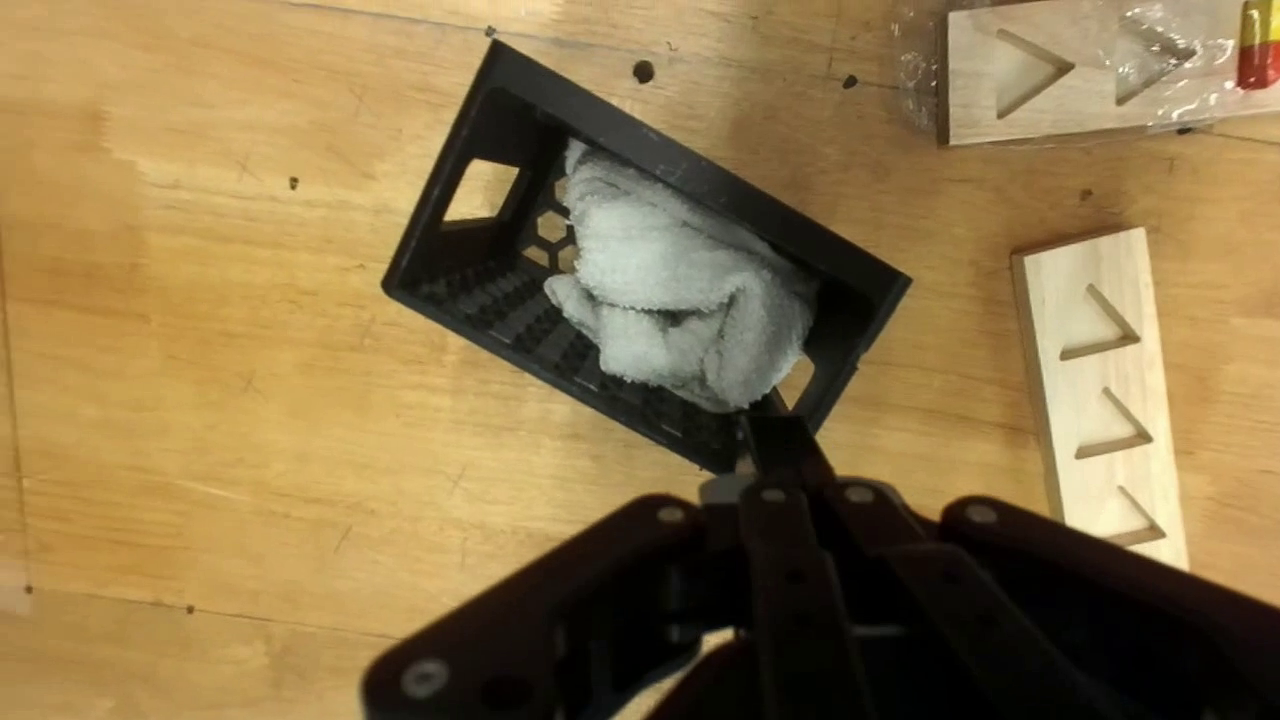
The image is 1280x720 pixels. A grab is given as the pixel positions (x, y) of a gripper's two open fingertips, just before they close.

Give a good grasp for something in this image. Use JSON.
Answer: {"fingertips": [[1012, 423], [1177, 384]]}

